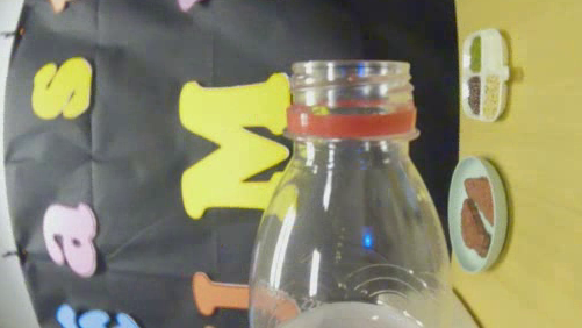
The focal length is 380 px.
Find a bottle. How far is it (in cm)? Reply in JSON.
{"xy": [350, 294], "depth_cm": 9.0}
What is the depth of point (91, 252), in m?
1.009
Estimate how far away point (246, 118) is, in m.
0.884
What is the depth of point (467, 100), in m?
0.671
